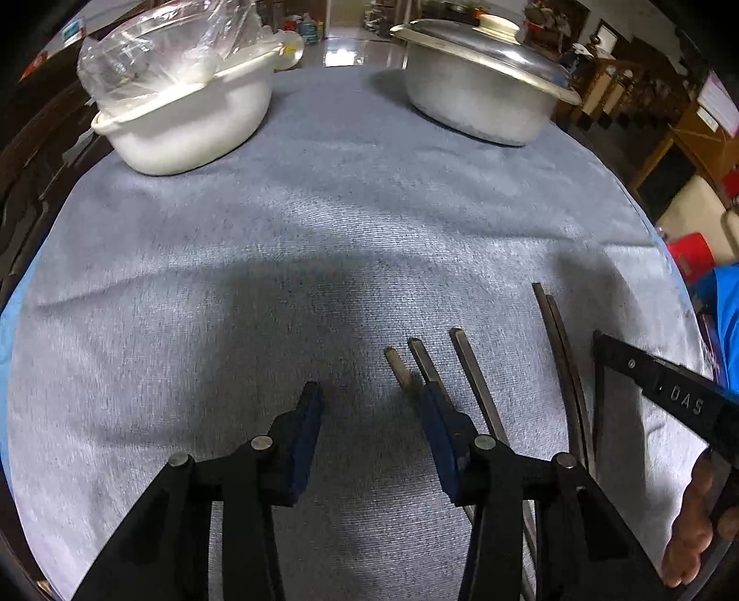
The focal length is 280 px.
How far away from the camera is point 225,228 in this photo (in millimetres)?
159

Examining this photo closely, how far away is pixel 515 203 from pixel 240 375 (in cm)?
23.0

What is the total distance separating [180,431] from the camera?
11.0 cm

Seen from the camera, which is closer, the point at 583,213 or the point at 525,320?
the point at 525,320

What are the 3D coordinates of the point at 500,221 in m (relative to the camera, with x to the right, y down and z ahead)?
(0.097, -0.071, 0.185)

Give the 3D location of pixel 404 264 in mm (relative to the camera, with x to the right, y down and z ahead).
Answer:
(20, -30, 160)

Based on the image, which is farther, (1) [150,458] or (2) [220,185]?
(2) [220,185]

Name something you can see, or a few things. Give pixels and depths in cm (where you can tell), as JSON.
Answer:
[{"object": "white bowl", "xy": [185, 134], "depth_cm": 14.7}, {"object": "lidded metal pot", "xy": [481, 97], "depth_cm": 19.0}, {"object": "blue sleeve", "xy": [725, 315]}, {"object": "grey-blue cloth", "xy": [324, 231], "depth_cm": 16.4}]

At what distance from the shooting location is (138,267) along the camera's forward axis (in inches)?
5.58

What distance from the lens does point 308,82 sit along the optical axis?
0.270 metres

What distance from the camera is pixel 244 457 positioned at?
71 millimetres

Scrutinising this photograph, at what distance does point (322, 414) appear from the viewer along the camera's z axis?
0.403ft

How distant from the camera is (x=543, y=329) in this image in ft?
0.501

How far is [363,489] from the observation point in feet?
0.365

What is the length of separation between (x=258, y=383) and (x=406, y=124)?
0.260 meters

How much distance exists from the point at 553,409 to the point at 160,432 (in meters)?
0.216

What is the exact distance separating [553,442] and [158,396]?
0.218 m

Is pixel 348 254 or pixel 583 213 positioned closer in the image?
pixel 348 254
